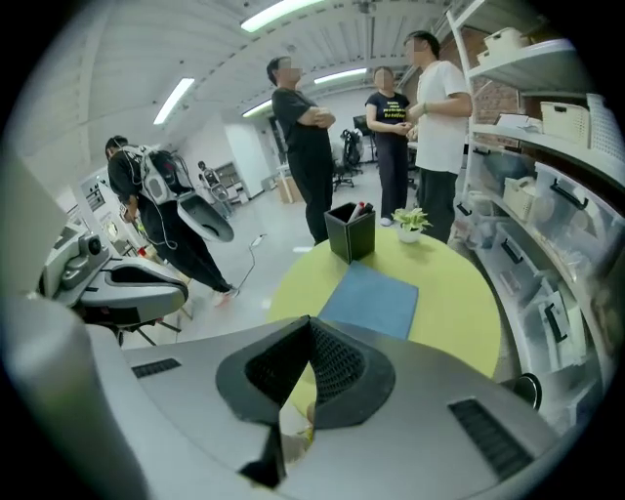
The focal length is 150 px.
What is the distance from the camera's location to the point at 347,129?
241.9 cm

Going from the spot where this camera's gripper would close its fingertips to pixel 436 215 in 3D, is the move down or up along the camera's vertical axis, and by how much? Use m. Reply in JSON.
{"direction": "up", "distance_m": 0.256}

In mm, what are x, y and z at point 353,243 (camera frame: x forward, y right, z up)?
(325, 91, 9)

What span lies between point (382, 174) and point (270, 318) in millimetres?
1691

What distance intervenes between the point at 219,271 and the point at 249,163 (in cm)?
424.3

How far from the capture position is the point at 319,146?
88.2cm

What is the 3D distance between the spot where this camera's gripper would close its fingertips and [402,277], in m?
0.28

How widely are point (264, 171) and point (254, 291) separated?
4.81 metres

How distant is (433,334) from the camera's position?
0.19 m

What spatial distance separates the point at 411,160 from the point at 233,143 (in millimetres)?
4597

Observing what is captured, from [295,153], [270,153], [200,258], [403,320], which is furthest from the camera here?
[270,153]

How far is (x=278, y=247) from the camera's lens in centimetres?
181.6

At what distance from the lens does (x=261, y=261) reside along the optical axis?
5.502ft

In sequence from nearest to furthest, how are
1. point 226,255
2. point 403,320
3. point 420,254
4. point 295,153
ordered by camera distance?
1. point 403,320
2. point 420,254
3. point 295,153
4. point 226,255

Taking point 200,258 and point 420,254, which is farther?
point 200,258

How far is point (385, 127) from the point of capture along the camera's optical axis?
105.4 centimetres

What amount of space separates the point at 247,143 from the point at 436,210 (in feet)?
17.43

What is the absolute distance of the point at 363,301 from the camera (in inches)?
10.51

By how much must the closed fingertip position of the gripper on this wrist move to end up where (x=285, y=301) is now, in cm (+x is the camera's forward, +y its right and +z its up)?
(21.8, -5.5, -7.0)

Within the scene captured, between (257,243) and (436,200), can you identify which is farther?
(257,243)

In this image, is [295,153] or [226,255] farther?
[226,255]

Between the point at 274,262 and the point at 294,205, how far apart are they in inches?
63.66

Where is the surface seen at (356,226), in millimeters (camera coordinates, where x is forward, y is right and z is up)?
(304, 94, 46)

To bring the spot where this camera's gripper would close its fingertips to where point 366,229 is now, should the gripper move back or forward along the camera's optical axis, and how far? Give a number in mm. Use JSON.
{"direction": "forward", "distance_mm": 216}

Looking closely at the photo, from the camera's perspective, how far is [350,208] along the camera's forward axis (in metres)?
0.38

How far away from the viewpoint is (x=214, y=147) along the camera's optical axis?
10.990 feet

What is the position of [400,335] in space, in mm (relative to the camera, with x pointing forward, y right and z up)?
(203, 147, -146)
